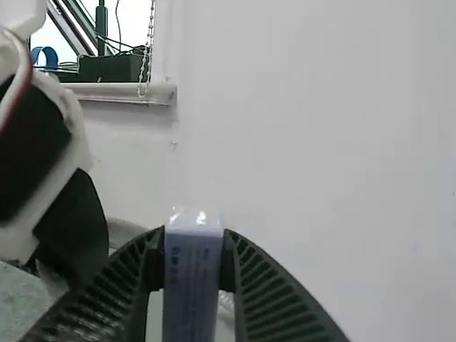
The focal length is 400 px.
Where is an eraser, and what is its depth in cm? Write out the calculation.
Pixel: (193, 298)
Endpoints: (164, 289), (218, 291)
Size in pixels = sqrt((218 - 164)^2 + (291 - 289)^2) = 54 px
Physical size ≈ 1.7 cm
Distance = focal length * physical size / size in pixels = 400 * 1.7 / 54 = 12.6 cm
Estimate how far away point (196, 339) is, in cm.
12.6
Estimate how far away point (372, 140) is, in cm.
41.3
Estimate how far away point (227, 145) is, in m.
0.55
